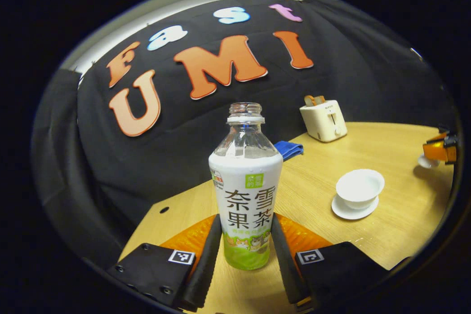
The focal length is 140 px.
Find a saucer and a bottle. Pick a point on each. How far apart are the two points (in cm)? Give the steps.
Saucer: at (344, 211), depth ≈ 18.0 cm
Bottle: at (246, 159), depth ≈ 9.0 cm
Difference across the image ≈ 19.2 cm
Depth difference = 18.0 - 9.0 = 9.0 cm
Distance = √(difference across the image² + depth difference²) = √(19.2² + 9.0²) = 21.2 cm
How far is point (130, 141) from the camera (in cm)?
52.7
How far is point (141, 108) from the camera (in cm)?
50.3
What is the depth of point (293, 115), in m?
0.672
